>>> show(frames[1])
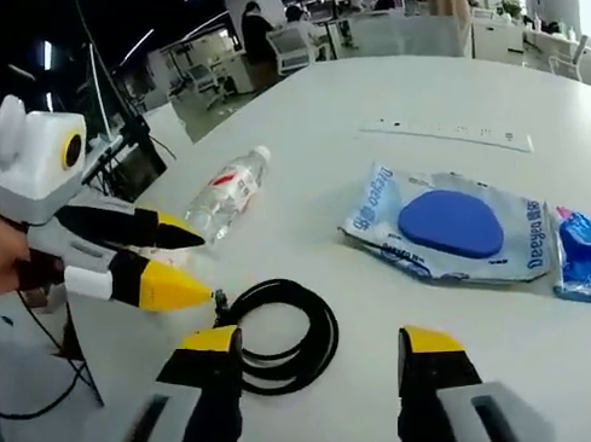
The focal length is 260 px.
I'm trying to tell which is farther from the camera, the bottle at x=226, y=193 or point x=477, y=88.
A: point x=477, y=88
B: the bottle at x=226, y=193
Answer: A
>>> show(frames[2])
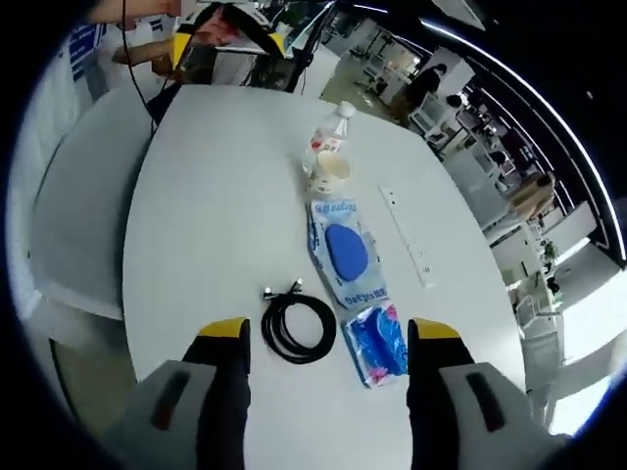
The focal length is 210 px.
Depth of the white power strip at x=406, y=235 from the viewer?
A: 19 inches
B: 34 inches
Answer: A
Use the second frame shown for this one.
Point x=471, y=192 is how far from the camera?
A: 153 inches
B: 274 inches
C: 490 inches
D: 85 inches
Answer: D
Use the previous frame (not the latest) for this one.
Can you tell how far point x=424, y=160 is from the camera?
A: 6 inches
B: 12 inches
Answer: B
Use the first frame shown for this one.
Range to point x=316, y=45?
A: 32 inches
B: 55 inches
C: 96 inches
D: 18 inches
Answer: C
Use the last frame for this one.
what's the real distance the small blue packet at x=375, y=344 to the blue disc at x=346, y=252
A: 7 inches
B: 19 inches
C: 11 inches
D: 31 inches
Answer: A
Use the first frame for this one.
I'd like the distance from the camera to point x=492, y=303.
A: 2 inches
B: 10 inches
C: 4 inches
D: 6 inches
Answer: D
